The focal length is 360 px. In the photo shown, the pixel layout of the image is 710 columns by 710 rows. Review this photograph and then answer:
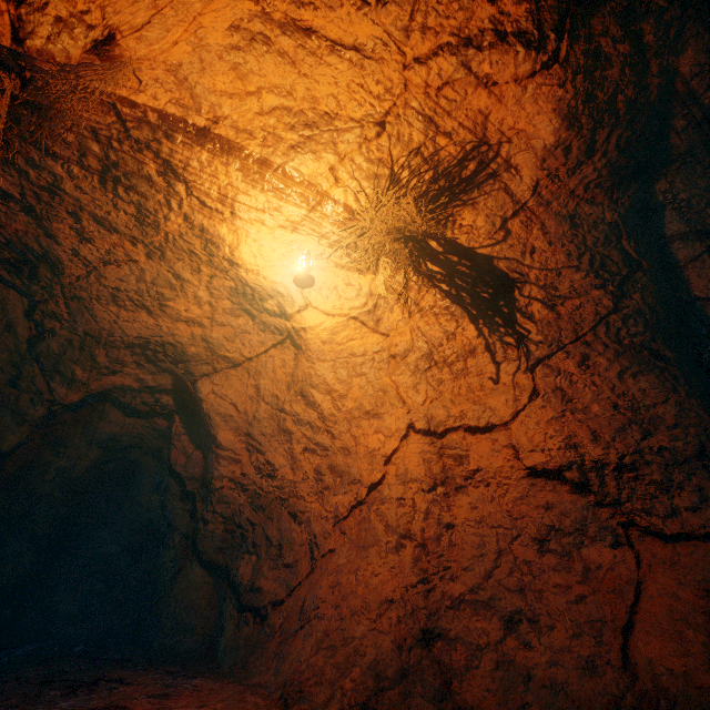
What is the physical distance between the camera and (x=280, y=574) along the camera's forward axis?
15.1ft

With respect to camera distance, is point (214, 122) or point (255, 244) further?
point (255, 244)

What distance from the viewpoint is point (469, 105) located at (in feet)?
11.5

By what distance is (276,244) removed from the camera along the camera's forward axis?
15.3 ft

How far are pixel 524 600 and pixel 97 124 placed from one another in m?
5.98

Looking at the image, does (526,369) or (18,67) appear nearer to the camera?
(18,67)

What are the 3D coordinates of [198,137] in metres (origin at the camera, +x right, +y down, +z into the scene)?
(-1.64, -2.28, 3.71)

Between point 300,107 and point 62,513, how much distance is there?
673 cm

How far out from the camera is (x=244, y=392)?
591cm

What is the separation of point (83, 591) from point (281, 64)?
7729 millimetres

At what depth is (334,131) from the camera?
3.92m

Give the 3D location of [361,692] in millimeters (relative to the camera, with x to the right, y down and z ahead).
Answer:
(47, 2602, 2734)

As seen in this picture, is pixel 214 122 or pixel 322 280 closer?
pixel 214 122

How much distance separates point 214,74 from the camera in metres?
3.30

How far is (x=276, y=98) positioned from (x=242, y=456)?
4907 millimetres

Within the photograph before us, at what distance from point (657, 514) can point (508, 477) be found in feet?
3.93

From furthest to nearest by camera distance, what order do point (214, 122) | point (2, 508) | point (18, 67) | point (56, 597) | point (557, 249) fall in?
point (56, 597) > point (2, 508) > point (557, 249) > point (214, 122) > point (18, 67)

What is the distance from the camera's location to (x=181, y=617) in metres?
4.98

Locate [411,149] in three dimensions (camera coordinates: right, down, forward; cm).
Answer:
(63, -231, 398)

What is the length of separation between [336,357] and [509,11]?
400cm

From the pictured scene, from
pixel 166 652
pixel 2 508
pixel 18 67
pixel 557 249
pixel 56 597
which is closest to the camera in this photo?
pixel 18 67

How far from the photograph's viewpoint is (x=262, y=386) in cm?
586

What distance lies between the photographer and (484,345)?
4.61 m
